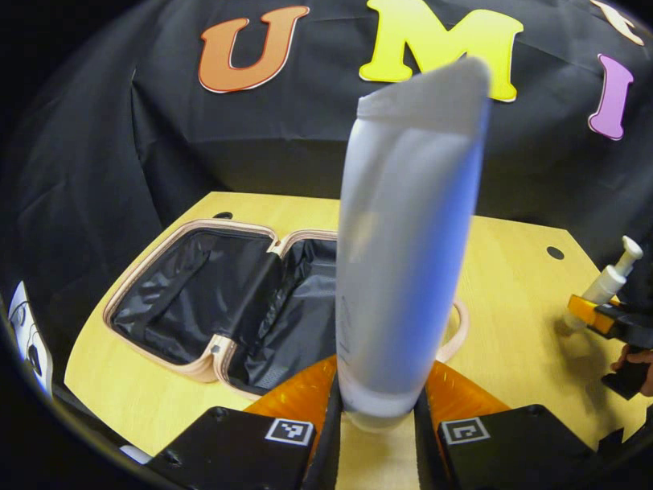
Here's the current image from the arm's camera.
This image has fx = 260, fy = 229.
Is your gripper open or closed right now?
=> It is closed around a white tube.
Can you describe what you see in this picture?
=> A gripper with orange fingers holds a white tube upright above a light wooden table with an open black-lined case, while another gripper is near a pump bottle on the right and colorful letters hang on a black backdrop.
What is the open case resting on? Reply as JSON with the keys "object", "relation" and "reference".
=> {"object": "open case", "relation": "on", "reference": "table"}
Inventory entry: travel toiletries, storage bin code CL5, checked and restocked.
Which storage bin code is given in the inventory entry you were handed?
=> CL5
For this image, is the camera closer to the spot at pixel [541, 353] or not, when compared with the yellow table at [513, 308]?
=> yes
